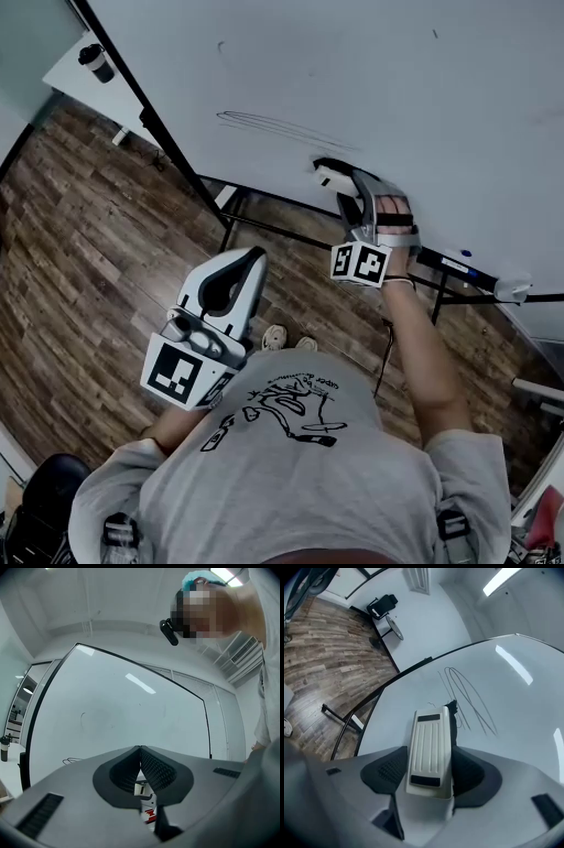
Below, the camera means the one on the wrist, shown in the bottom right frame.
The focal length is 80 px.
the cream plastic eraser at (428, 749) range from camera (centimetres): 8.6
distant one of the surface at (384, 719), the surface at (355, 732): surface at (355, 732)
farther object (the surface at (444, 695) | the surface at (399, 703)): surface at (399, 703)
viewer distance to the surface at (384, 657) (centimetres): 201.0
direct distance the cream plastic eraser at (428, 749)–the surface at (401, 775) (centimetres): 4.2
